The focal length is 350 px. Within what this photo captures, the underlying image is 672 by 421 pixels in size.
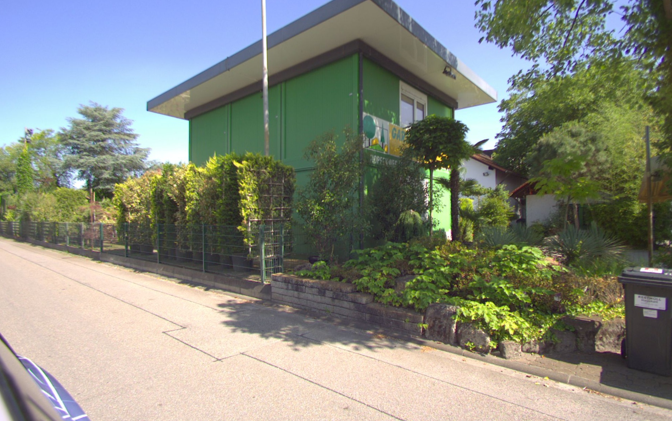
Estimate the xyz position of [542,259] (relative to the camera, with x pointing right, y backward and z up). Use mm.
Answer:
(2928, -5067, -681)

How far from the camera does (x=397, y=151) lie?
1049cm

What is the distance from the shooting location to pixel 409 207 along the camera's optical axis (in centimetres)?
830

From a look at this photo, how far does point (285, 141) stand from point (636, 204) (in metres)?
15.0

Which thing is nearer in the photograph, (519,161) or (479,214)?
(479,214)

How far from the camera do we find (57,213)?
1751 cm

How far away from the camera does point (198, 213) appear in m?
8.83

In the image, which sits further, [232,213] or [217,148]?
[217,148]

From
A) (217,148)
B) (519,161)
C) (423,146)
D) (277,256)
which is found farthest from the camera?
(519,161)

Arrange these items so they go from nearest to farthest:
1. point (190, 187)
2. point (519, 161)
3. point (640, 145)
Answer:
point (190, 187) < point (640, 145) < point (519, 161)

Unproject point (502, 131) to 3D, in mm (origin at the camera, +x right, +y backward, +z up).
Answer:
(14841, -31767, 6825)

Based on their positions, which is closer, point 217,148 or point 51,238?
point 217,148

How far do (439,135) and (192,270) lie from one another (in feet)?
22.9

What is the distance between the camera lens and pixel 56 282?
856 cm

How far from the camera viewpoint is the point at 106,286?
8153mm

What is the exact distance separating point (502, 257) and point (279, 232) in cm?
429

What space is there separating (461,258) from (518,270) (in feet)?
2.59

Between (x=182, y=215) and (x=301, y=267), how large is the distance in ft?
11.3

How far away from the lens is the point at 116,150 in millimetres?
52950

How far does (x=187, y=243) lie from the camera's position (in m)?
9.21

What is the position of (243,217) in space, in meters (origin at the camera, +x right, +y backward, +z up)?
(-2.08, -7.93, -0.16)

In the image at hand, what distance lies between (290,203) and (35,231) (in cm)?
2174

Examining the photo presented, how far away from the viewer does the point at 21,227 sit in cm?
2424
